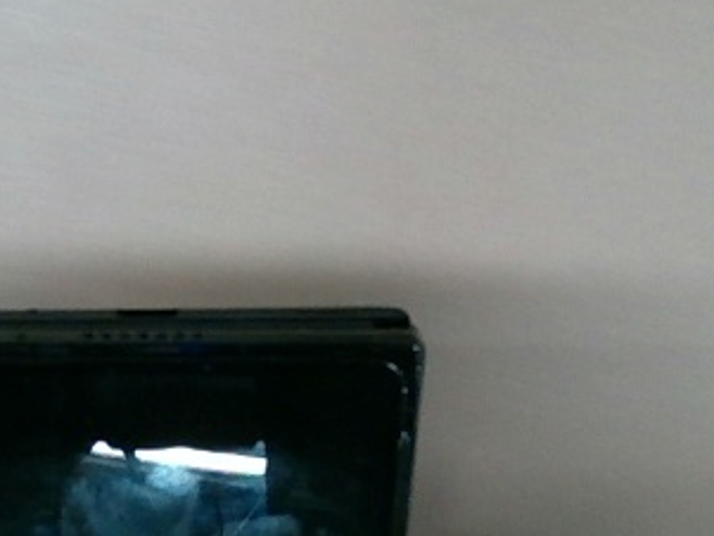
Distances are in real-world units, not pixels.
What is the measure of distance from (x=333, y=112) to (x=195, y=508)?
0.084 m

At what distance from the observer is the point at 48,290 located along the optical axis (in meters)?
0.170

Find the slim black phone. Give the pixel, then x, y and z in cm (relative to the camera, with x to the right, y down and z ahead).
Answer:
(157, 522), at (-2.7, 3.5, 12.4)

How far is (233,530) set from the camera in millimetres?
125

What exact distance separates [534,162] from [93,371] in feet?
0.348

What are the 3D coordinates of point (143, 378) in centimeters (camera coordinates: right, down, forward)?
(-2.8, 1.4, 11.8)

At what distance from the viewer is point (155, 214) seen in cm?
17.6

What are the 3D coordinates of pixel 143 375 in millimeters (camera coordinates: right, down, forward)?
(-28, 14, 118)

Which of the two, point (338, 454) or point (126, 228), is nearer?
point (338, 454)

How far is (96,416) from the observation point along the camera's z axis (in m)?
0.119

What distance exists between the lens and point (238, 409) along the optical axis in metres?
0.121

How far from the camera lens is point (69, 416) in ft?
0.388

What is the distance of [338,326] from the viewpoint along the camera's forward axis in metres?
0.125

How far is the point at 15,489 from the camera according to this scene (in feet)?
0.395

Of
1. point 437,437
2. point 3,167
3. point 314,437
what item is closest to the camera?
point 314,437

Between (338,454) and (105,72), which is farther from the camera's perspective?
(105,72)

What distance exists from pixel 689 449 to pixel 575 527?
0.093ft

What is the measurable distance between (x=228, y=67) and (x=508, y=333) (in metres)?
0.076
